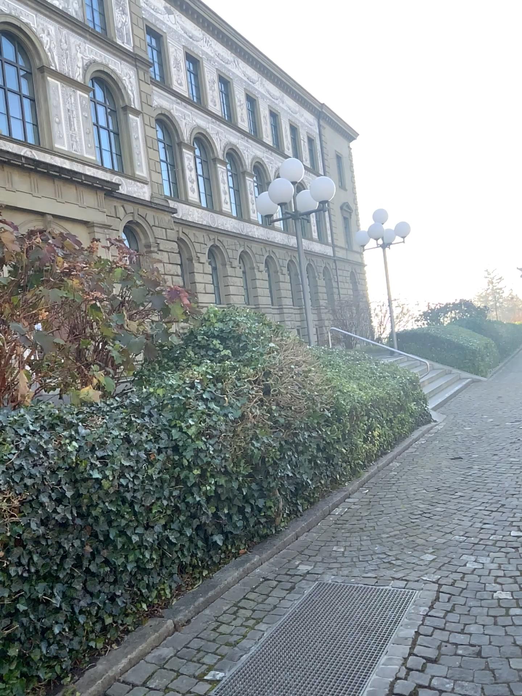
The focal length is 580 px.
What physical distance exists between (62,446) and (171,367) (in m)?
1.58

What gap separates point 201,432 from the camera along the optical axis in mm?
4156

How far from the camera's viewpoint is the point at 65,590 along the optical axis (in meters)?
2.84

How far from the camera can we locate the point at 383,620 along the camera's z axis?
122 inches

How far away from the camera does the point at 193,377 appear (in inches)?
166

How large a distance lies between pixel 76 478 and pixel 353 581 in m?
1.84

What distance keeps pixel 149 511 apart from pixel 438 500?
267 centimetres

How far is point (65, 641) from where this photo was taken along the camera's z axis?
2781 millimetres

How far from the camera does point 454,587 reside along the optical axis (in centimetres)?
340

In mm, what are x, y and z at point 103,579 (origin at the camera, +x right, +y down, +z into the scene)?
(-837, 1277, 3086)

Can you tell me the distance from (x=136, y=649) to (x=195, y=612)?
464 mm

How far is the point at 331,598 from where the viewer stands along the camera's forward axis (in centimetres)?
342

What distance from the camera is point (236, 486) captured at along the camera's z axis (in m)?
4.42

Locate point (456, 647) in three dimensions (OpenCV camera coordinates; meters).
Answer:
(0.95, 1.48, 2.78)

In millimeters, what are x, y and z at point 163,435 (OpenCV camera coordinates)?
(-632, 618, 3770)

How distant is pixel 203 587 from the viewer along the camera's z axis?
3.64 meters
